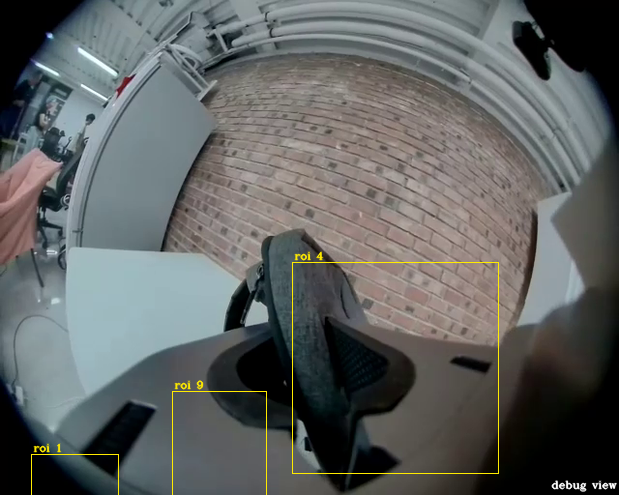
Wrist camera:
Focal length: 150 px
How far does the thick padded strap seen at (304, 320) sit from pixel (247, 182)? 0.740 m
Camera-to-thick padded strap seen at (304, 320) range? 0.086 m
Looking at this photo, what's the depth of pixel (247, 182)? 0.656 m
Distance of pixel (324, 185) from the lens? 0.583 m
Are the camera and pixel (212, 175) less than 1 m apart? Yes
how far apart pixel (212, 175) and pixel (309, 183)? 0.590 m
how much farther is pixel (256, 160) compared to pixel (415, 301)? 0.162 m
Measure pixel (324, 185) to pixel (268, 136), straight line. 0.431 m
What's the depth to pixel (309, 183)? 0.595 m
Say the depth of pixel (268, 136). 0.651 m
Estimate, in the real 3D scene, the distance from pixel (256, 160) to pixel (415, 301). 0.969 m
